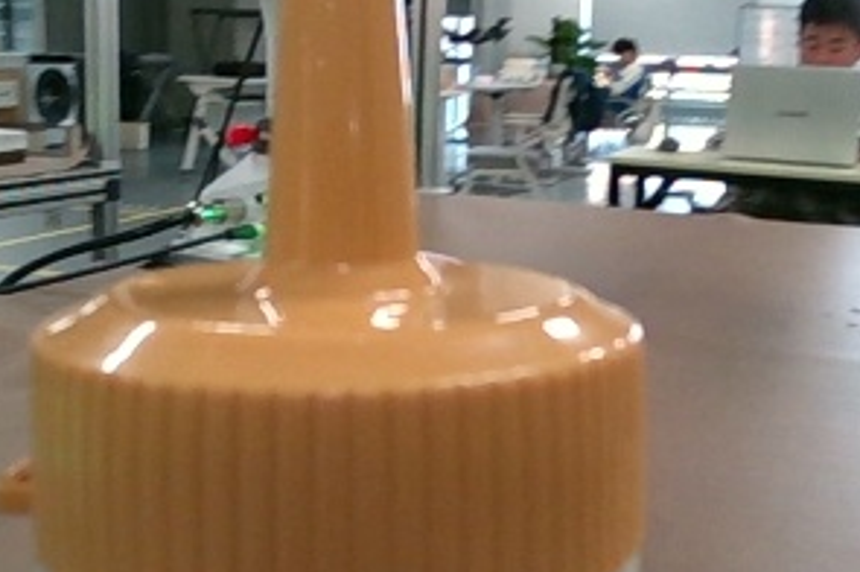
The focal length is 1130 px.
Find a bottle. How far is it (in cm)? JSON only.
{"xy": [339, 468], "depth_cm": 7.3}
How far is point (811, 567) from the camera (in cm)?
50.0
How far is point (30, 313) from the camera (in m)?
0.88
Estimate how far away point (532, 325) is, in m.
0.08
